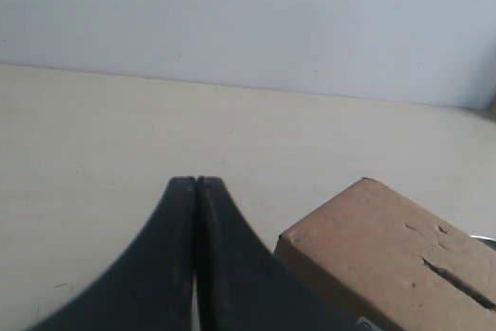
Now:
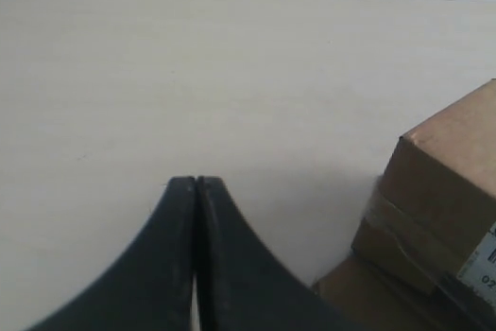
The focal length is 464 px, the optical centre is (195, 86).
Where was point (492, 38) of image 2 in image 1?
[374, 133]
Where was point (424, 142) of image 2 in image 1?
[300, 240]
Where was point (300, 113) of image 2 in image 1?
hidden
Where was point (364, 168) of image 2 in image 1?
hidden
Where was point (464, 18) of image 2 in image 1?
[351, 114]
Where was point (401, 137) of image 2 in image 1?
[280, 236]
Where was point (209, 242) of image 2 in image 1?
on the gripper
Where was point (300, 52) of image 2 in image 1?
[206, 143]
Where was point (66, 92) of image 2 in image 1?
out of view
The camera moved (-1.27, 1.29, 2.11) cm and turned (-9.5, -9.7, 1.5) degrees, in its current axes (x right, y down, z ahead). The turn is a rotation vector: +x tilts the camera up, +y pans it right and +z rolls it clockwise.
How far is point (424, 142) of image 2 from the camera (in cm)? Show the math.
Same point in image 1: (300, 240)
Lens distortion: small
With the camera's turn undone = (300, 240) rotated by (9.5, 9.7, -1.5) degrees = (384, 160)
Parallax in x = 384 - 424 = -40 px
Pixels from centre = 384 - 195 = 189 px
Depth = (focal length * move right - pixels from centre * move ahead) / parallax = (464 * (-1.27) - 189 * 2.11) / (-40) = (-589.28 - 398.79) / (-40) = -988.07 / (-40) = 24.7 cm
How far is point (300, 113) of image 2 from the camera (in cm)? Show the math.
Same point in image 1: hidden, so can't triangulate
Estimated depth: about 44.0 cm
